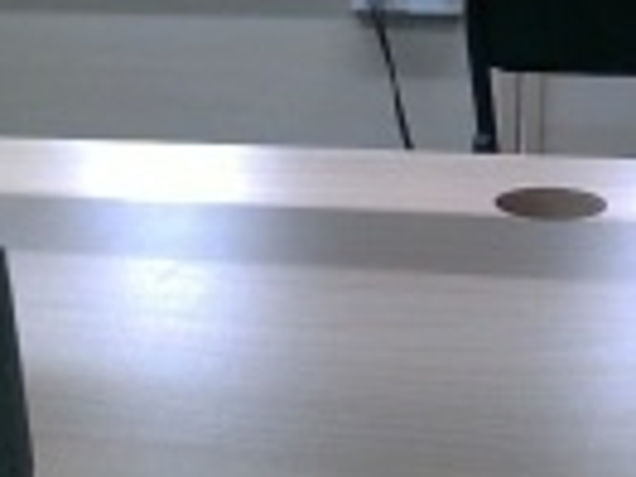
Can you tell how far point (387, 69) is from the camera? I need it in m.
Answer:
The camera is 1.543 m from point (387, 69).
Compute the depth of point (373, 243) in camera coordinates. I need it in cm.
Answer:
I'd say 41.5 cm.
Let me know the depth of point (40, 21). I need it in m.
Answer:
Depth: 1.617 m.
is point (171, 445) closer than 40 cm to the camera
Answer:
yes
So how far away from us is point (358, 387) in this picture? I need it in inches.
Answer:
Depth: 11.4 in.
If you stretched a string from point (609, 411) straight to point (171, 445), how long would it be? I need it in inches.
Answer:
Somewhere around 4.4 in.
